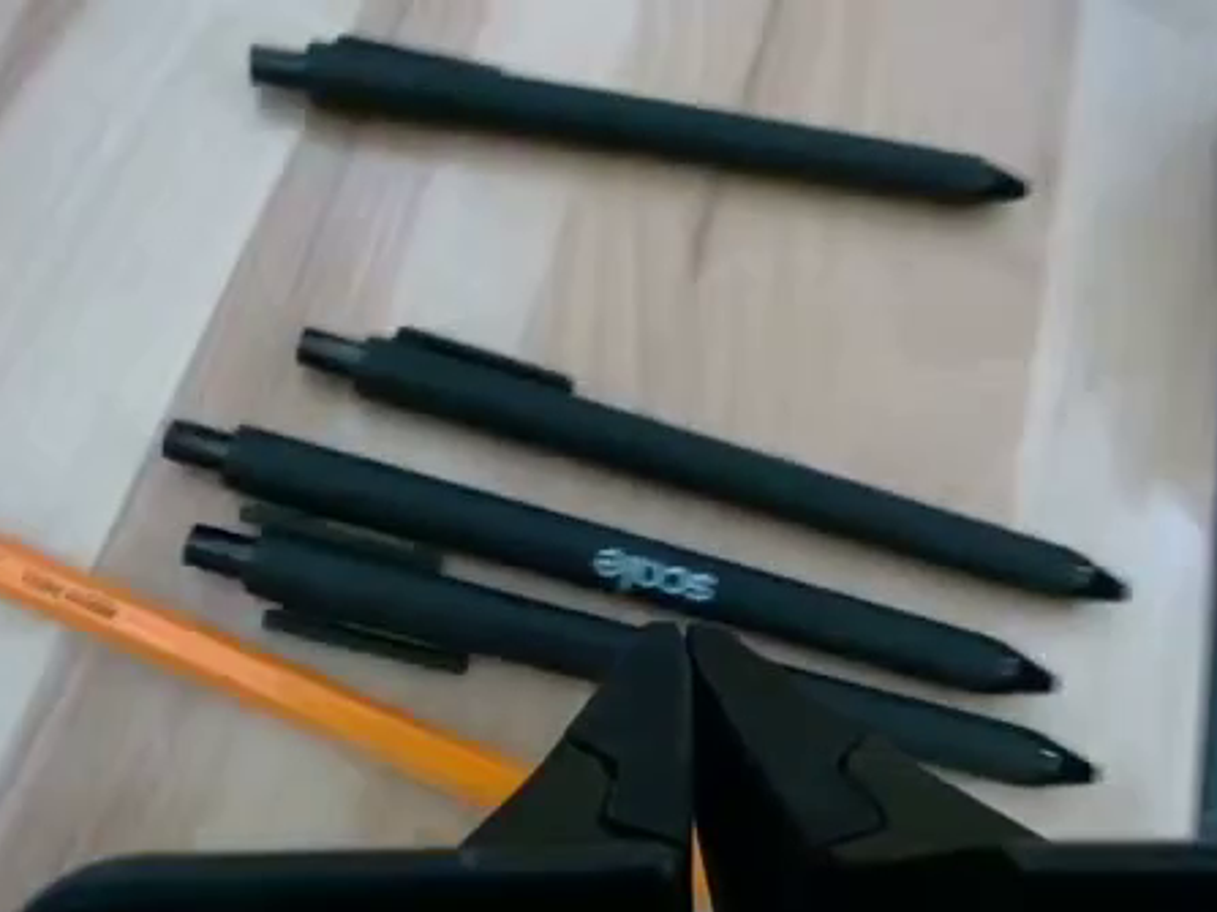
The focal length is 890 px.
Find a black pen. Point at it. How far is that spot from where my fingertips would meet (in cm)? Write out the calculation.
Where the fingertips would meet: pixel (676, 653), depth ≈ 11.0 cm
Black pen: pixel (415, 368), depth ≈ 13.5 cm
Forward = object depth - fingertip depth = 13.5 - 11.0 = 2.5 cm
Right of the fingertips ≈ -3.8 cm
Down from the fingertips ≈ -3.9 cm
Distance = √(forward² + right² + down²) = √(2.5² + (-3.8)² + (-3.9)²) = 6.0 cm
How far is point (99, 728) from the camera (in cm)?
11.9
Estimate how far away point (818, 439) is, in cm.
15.4
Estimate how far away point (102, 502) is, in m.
0.126
